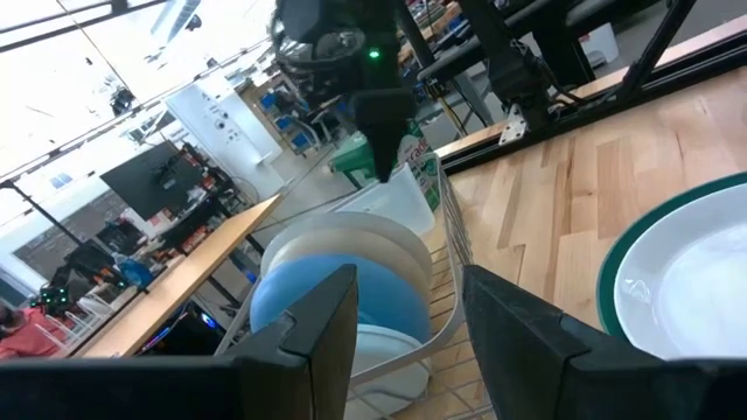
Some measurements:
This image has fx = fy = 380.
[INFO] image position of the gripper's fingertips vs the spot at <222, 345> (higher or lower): Higher
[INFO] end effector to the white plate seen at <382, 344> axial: 15.8 cm
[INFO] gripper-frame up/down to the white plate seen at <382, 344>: Down by 15.1 cm
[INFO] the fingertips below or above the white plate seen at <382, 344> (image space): Above
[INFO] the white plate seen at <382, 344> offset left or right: Left by 0.6 cm
